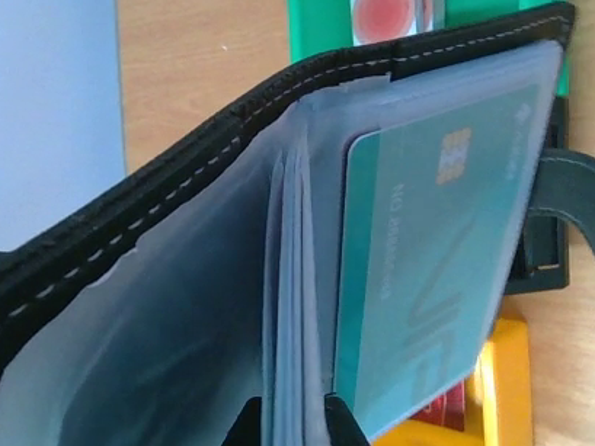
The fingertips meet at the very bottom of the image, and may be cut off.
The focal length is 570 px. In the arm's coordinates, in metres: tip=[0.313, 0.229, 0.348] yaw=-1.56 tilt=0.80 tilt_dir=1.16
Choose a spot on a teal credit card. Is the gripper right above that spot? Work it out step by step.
Teal credit card: at (426, 263)
Spot straight below the gripper: (467, 334)
Offset right in the picture: about -0.001 m
Offset up in the picture: about 0.021 m
Picture right, in the arm's axes = (cos(yaw), sin(yaw)) = (cos(-1.56), sin(-1.56)) = (0.011, -1.000)
Picture up, in the arm's axes = (-sin(yaw), cos(yaw)) = (1.000, 0.011)
Move = offset right * picture right + offset up * picture up = -0.001 * (0.011, -1.000) + 0.021 * (1.000, 0.011) = (0.021, 0.001) m
Goal = tip + move = (0.313, 0.229) + (0.021, 0.001) = (0.334, 0.230) m
Length of the move = sqrt(0.021^2 + 0.001^2) = 0.021 m
Lined up (within 0.02 m)? 0.021 >= 0.02, so no
